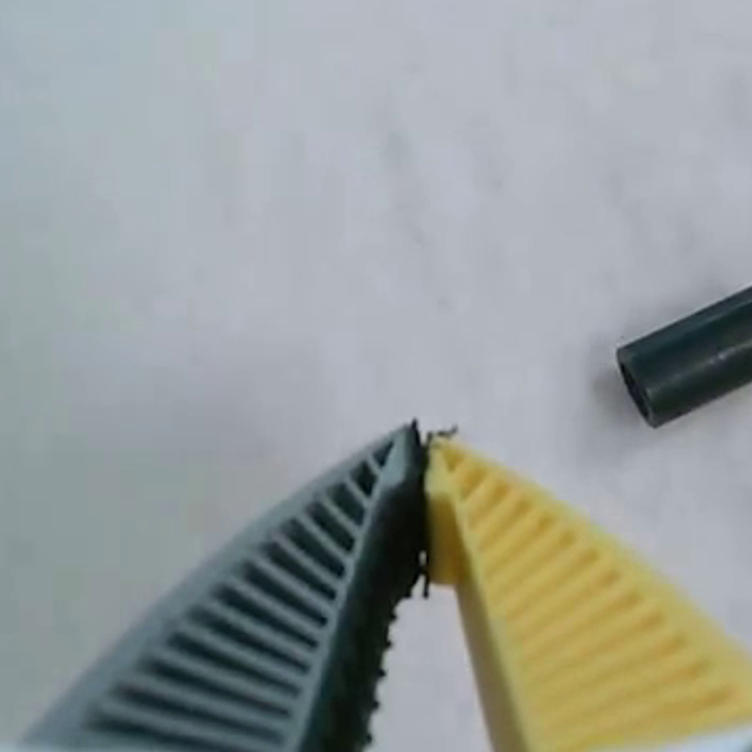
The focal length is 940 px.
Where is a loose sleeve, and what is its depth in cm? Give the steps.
Location: (711, 356)
Edges: (692, 313), (729, 391)
Size in pixels = sqrt((729 - 692)**2 + (391 - 313)**2) = 86 px
True size ~ 1.8 cm
Distance from the camera = focal length * true size / size in pixels = 940 * 1.8 / 86 = 19.7 cm
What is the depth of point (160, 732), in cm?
7.8
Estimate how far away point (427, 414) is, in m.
0.21
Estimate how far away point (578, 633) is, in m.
0.09
